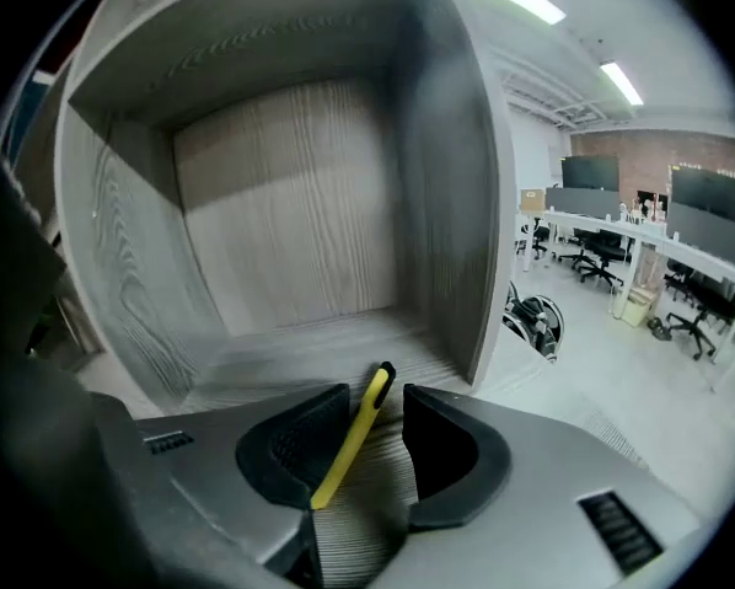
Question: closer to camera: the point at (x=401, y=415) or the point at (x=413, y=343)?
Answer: The point at (x=401, y=415)

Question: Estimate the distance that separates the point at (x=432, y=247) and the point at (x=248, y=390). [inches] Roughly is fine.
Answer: ~7 in

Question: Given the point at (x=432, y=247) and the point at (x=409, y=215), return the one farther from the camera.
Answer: The point at (x=409, y=215)

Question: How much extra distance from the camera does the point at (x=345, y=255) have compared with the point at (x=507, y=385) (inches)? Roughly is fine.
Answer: ~3 in

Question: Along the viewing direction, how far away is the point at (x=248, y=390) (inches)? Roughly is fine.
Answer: ~5 in

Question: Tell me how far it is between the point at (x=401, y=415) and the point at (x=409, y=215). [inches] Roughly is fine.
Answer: ~6 in

